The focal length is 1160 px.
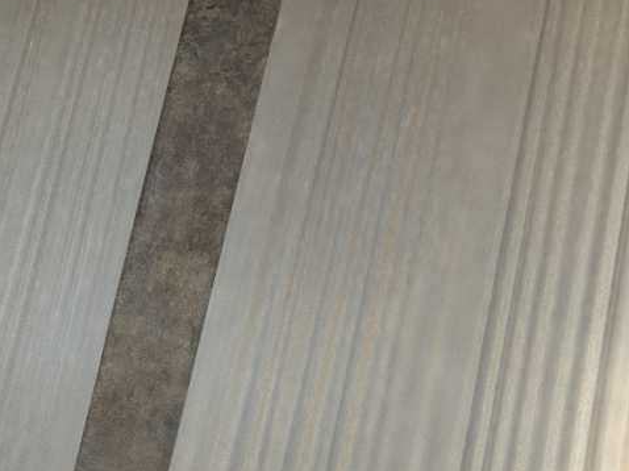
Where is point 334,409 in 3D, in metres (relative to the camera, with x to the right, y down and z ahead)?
(0.19, 1.57, 10.42)

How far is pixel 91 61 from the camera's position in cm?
1190

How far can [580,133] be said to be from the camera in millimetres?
11161

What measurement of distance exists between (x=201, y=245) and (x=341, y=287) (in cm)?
147

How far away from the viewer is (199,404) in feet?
34.5

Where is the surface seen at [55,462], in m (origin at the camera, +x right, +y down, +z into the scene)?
(-2.39, 2.10, 10.44)

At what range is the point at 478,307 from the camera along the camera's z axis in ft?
34.9

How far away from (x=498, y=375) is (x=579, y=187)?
191cm

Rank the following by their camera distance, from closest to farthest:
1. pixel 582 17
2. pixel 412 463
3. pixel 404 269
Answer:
pixel 412 463 < pixel 404 269 < pixel 582 17

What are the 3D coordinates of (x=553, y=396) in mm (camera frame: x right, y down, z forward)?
(2068, 1412, 10261)

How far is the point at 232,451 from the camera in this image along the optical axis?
34.1 feet

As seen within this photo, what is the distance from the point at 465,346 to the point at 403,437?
39.1 inches

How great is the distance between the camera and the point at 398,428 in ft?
33.8

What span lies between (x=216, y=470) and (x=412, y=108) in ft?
12.8

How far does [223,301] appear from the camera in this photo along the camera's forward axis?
35.6 ft

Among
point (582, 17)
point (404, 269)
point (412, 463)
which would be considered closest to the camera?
point (412, 463)

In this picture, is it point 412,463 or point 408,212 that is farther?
point 408,212

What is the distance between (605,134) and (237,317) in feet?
12.4

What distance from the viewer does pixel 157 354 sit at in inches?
429

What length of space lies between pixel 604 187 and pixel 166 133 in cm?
422

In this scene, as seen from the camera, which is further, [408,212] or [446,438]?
[408,212]

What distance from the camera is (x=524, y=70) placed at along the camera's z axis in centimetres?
1140
